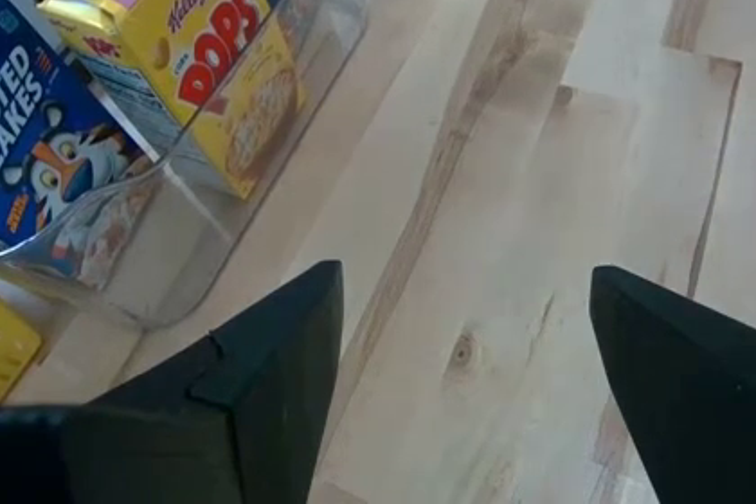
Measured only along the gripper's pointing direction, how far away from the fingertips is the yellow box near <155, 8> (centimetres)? 12.2 centimetres
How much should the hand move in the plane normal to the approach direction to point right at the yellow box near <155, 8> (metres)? left by 0.105 metres, up by 0.044 metres
